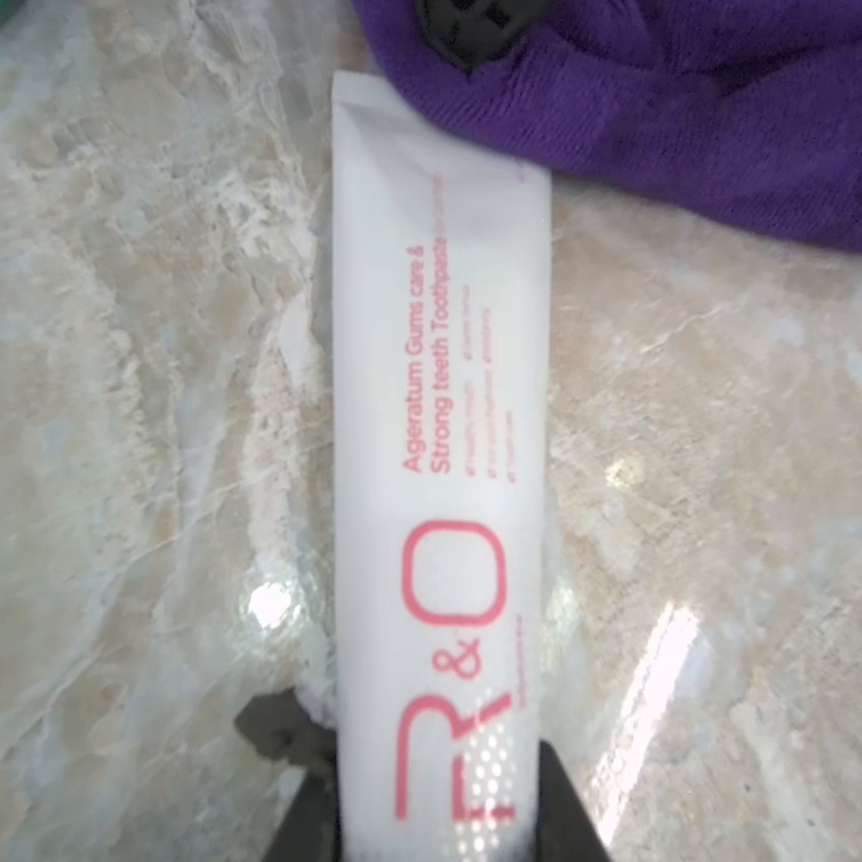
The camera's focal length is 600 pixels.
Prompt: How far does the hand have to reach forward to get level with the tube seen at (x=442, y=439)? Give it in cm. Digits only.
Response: 2.0

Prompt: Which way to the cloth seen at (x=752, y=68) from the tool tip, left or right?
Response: right

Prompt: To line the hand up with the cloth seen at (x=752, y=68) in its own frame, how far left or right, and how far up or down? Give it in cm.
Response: 6.6 to the right; 9.3 up

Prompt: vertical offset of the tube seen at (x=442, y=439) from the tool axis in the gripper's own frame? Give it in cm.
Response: 4.3 up

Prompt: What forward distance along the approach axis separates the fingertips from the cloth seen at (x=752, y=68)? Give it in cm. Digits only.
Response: 8.2

